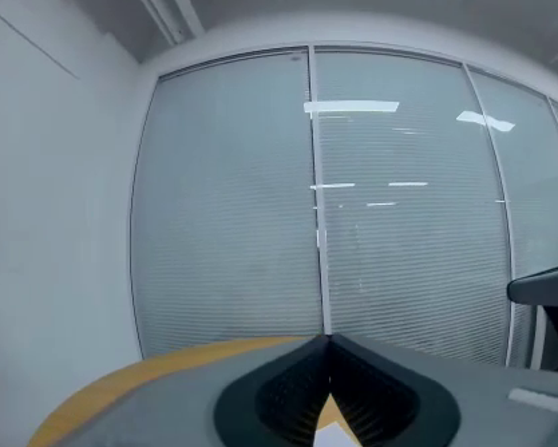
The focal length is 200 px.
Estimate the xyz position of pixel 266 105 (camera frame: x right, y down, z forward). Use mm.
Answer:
(-90, -668, 1084)

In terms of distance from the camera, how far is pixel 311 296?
2.873 ft

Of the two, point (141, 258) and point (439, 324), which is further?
point (141, 258)

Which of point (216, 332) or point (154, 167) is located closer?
point (216, 332)

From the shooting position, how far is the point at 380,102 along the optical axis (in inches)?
37.88

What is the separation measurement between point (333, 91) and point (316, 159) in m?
0.461

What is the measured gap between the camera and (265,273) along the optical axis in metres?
0.933

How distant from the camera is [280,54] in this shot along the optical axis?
1.149 meters

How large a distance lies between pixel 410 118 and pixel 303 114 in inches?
23.83

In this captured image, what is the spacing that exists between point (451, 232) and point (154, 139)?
1.805m

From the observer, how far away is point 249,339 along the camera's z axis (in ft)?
2.847

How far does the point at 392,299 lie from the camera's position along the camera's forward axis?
2.616ft

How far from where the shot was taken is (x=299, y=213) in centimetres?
94.7

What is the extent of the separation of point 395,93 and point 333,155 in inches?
23.39

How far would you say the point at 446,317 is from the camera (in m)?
0.719

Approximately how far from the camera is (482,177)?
2.560 feet

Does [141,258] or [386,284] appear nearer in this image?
[386,284]

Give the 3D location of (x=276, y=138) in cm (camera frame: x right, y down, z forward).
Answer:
(-2.5, -44.3, 103.5)

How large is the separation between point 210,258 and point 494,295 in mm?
1552

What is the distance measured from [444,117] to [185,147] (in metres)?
1.538

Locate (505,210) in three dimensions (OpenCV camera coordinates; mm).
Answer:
(1295, -107, 719)
